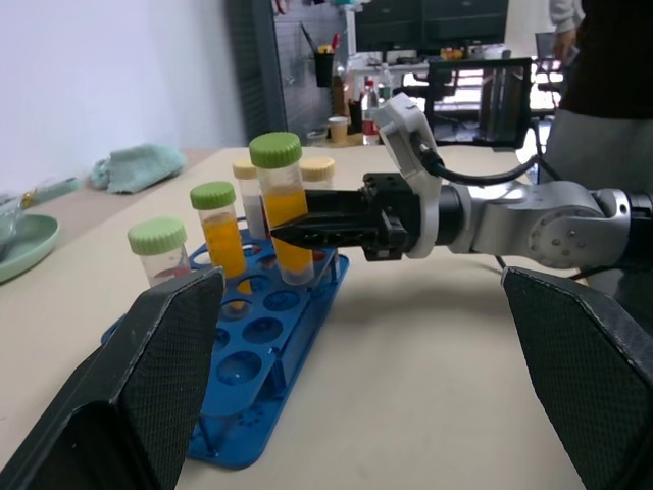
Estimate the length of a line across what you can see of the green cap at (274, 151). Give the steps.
True size: about 3.4 cm
Opposite edges: (250, 151), (301, 151)
Size in the image = 301 - 250 = 51 px
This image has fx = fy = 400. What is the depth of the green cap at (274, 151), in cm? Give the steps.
Distance = focal length * true size / size in the image = 400 * 3.4 / 51 = 26.7 cm
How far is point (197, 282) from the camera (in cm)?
8.5
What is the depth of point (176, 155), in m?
0.759
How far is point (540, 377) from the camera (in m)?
0.085
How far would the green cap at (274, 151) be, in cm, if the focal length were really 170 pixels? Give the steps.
Distance = focal length * true size / size in the image = 170 * 3.4 / 51 = 11.3 cm
